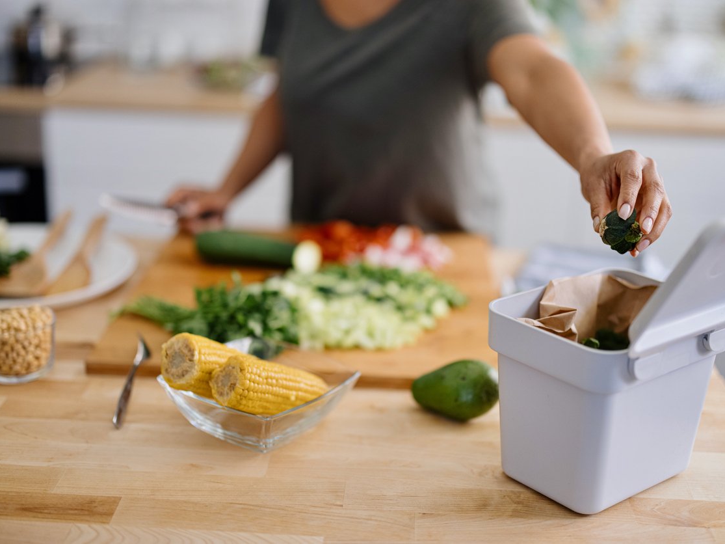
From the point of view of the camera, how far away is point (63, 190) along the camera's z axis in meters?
3.01

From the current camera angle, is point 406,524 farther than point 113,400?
No

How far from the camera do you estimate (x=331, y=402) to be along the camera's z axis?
39.9 inches

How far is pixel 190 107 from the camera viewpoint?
2.83 m

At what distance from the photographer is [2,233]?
4.83 feet

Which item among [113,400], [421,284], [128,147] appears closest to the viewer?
[113,400]

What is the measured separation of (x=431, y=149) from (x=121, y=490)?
110 centimetres

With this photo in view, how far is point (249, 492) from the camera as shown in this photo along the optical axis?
912 millimetres

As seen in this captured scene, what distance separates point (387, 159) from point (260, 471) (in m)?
0.99

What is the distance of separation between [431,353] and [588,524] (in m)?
0.44

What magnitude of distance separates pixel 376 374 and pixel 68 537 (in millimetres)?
489

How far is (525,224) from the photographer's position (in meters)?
2.96

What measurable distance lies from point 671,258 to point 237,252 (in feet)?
6.16

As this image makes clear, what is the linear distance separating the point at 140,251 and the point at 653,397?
1.20m

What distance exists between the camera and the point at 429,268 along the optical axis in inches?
63.2

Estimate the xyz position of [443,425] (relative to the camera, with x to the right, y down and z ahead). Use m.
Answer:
(0.11, 0.21, 1.06)

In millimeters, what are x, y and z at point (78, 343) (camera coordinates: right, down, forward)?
(-458, 115, 1274)

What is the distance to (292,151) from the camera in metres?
1.93

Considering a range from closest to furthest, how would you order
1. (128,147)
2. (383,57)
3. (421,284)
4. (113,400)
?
1. (113,400)
2. (421,284)
3. (383,57)
4. (128,147)

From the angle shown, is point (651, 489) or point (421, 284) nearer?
point (651, 489)

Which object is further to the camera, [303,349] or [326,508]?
[303,349]

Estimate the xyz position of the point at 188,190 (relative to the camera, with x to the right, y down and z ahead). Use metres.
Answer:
(-0.41, -0.19, 1.85)

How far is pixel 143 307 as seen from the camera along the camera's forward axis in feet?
4.37
